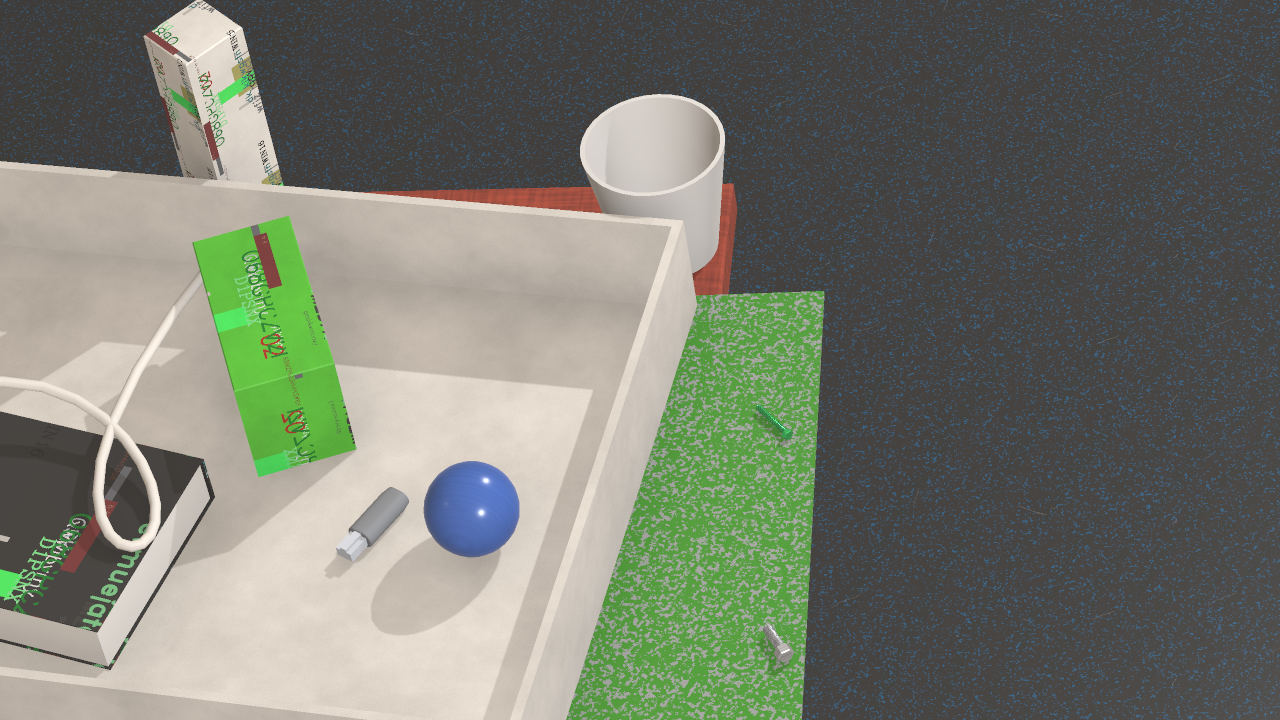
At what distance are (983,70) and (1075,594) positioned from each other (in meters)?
0.629

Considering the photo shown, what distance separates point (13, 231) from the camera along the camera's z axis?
2599 millimetres

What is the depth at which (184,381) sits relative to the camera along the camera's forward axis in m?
2.507

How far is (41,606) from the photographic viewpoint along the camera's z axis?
2346 millimetres

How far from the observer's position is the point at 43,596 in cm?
235.1

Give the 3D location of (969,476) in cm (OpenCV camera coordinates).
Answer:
(27.4, 9.7, 334.1)

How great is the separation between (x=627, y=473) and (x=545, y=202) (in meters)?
0.276

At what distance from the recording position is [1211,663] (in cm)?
317.6

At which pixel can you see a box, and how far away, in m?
(212,97), 2.489 m

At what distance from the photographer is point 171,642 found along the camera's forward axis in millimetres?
2362

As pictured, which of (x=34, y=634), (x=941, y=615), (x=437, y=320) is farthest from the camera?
(x=941, y=615)

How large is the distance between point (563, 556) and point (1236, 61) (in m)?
1.452

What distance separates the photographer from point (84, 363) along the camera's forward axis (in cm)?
252.9

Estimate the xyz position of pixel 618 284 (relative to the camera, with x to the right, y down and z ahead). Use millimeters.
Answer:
(-13, -47, 2496)

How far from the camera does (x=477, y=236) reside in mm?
2495

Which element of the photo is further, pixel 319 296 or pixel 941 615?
pixel 941 615

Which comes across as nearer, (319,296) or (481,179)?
(319,296)

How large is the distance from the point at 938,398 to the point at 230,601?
114.5 cm
